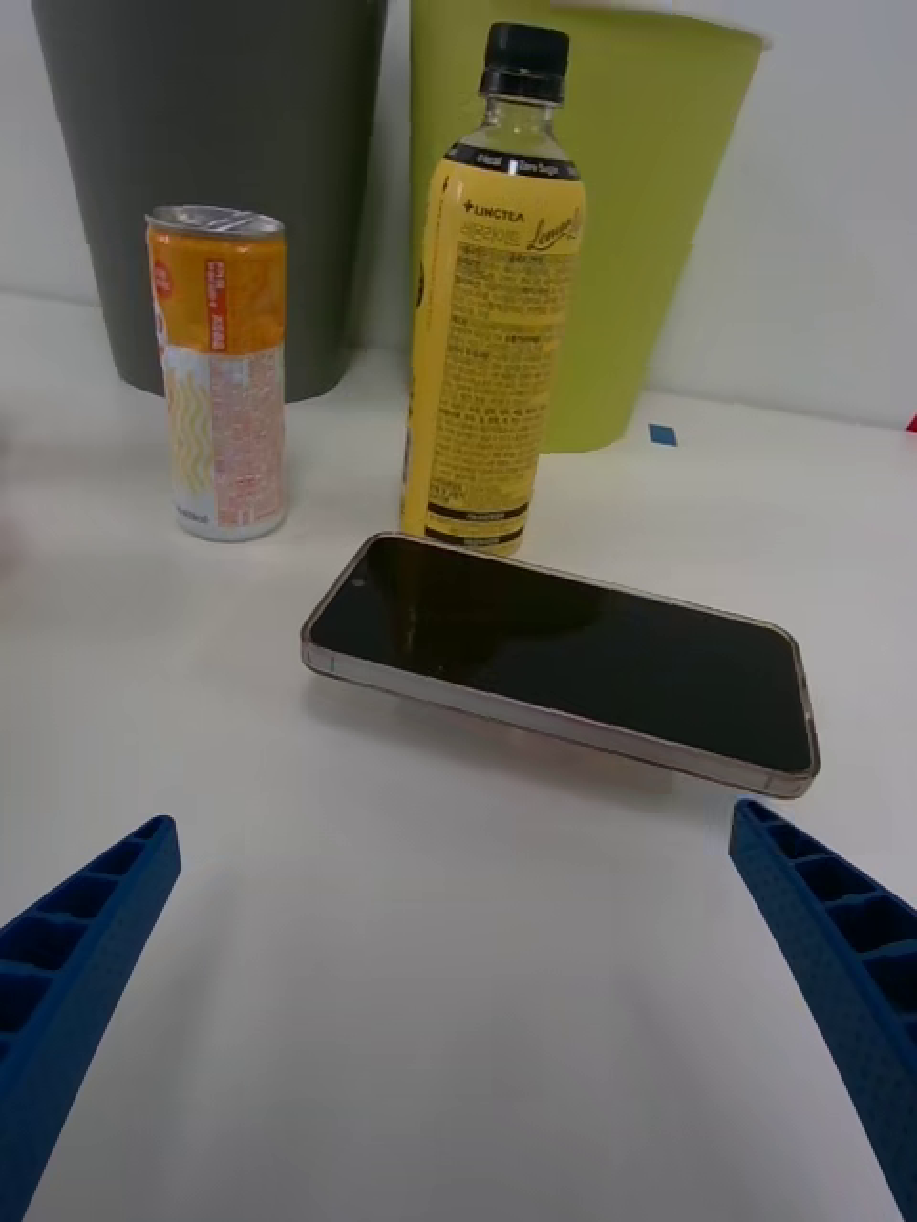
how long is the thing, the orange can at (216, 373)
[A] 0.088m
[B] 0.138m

[B] 0.138m

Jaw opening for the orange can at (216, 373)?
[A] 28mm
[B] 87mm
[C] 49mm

[C] 49mm

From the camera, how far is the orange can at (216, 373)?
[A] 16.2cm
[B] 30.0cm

[B] 30.0cm

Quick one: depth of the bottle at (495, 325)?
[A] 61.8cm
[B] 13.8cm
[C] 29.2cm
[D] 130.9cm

[C] 29.2cm

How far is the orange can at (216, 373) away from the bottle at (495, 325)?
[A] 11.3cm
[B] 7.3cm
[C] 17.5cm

[A] 11.3cm

